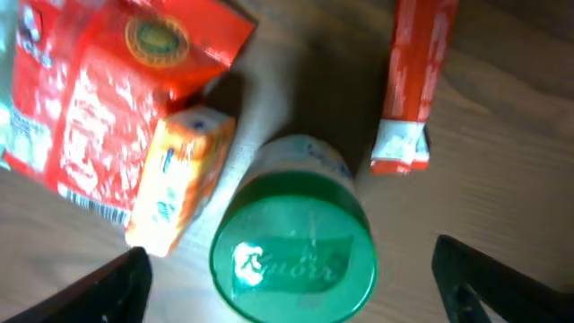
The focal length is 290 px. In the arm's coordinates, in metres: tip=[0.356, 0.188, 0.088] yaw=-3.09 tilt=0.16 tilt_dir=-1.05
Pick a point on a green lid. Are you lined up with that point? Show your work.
Green lid: pixel (293, 264)
Spot straight below the gripper: (284, 257)
Gap right in the picture: about 0.003 m
Gap up in the picture: about -0.002 m
Picture right, in the arm's axes = (cos(yaw), sin(yaw)) = (cos(-3.09), sin(-3.09)) = (-0.999, -0.052)
Picture up, in the arm's axes = (-sin(yaw), cos(yaw)) = (0.052, -0.999)
Move = gap right * picture right + gap up * picture up = 0.003 * (-0.999, -0.052) + (-0.002) * (0.052, -0.999) = (-0.003, 0.002) m
Goal = tip + move = (0.356, 0.188) + (-0.003, 0.002) = (0.353, 0.190) m
Distance to move = sqrt((-0.003)^2 + 0.002^2) = 0.004 m
Lined up (within 0.02 m)? 0.004 < 0.02, so yes
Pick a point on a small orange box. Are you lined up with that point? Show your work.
Small orange box: pixel (179, 179)
Spot straight below the gripper: (284, 257)
Gap right in the picture: about -0.053 m
Gap up in the picture: about 0.012 m
Picture right, in the arm's axes = (cos(yaw), sin(yaw)) = (cos(-3.09), sin(-3.09)) = (-0.999, -0.052)
Picture up, in the arm's axes = (-sin(yaw), cos(yaw)) = (0.052, -0.999)
Move = gap right * picture right + gap up * picture up = -0.053 * (-0.999, -0.052) + 0.012 * (0.052, -0.999) = (0.054, -0.009) m
Goal = tip + move = (0.356, 0.188) + (0.054, -0.009) = (0.410, 0.179) m
Distance to move = sqrt(0.054^2 + (-0.009)^2) = 0.055 m
Lined up (within 0.02 m)? 0.055 >= 0.02, so no
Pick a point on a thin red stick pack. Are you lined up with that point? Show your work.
Thin red stick pack: pixel (413, 81)
Spot straight below the gripper: (284, 257)
Gap right in the picture: about 0.062 m
Gap up in the picture: about 0.058 m
Picture right, in the arm's axes = (cos(yaw), sin(yaw)) = (cos(-3.09), sin(-3.09)) = (-0.999, -0.052)
Picture up, in the arm's axes = (-sin(yaw), cos(yaw)) = (0.052, -0.999)
Move = gap right * picture right + gap up * picture up = 0.062 * (-0.999, -0.052) + 0.058 * (0.052, -0.999) = (-0.059, -0.061) m
Goal = tip + move = (0.356, 0.188) + (-0.059, -0.061) = (0.297, 0.127) m
Distance to move = sqrt((-0.059)^2 + (-0.061)^2) = 0.085 m
Lined up (within 0.02 m)? 0.085 >= 0.02, so no
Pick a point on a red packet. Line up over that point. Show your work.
Red packet: pixel (107, 99)
Spot straight below the gripper: (284, 257)
Gap right in the picture: about -0.094 m
Gap up in the picture: about 0.048 m
Picture right, in the arm's axes = (cos(yaw), sin(yaw)) = (cos(-3.09), sin(-3.09)) = (-0.999, -0.052)
Picture up, in the arm's axes = (-sin(yaw), cos(yaw)) = (0.052, -0.999)
Move = gap right * picture right + gap up * picture up = -0.094 * (-0.999, -0.052) + 0.048 * (0.052, -0.999) = (0.096, -0.043) m
Goal = tip + move = (0.356, 0.188) + (0.096, -0.043) = (0.452, 0.145) m
Distance to move = sqrt(0.096^2 + (-0.043)^2) = 0.105 m
Lined up before moving (within 0.02 m)? 0.105 >= 0.02, so no
